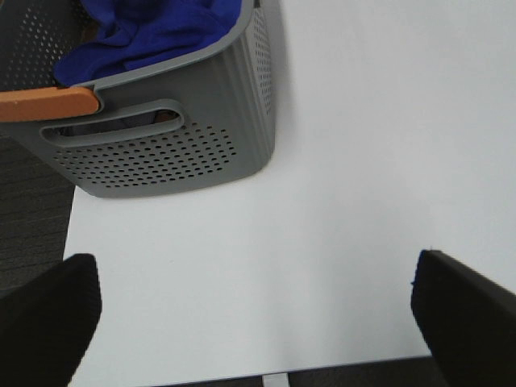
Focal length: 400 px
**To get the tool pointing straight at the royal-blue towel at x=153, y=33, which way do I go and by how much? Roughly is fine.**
12 centimeters to the left; 6 centimeters up

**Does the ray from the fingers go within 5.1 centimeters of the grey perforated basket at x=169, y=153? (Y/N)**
N

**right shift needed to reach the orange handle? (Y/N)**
N

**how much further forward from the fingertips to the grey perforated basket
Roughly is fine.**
roughly 25 centimeters

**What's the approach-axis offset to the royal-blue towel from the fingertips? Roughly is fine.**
roughly 41 centimeters

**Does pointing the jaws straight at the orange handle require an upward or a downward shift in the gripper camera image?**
up

